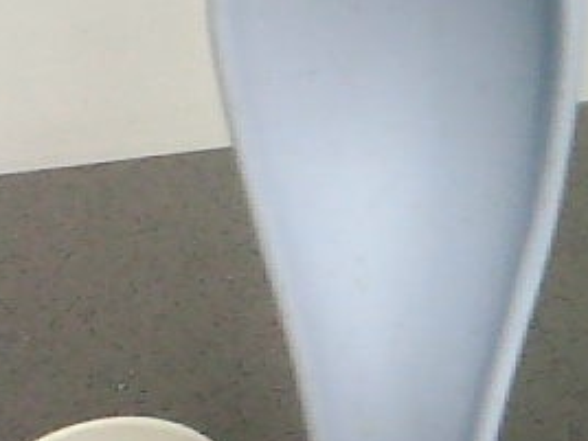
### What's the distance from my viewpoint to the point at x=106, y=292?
I'd estimate 61.5 centimetres.

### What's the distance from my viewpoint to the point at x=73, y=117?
I'd estimate 69.6 centimetres.

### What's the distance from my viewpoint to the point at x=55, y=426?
I'd estimate 53.8 centimetres.

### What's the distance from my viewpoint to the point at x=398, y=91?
I'd estimate 10.6 centimetres.

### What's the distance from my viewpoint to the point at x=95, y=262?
I'd estimate 63.7 centimetres.

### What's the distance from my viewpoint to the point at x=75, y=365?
I'd estimate 57.0 centimetres.

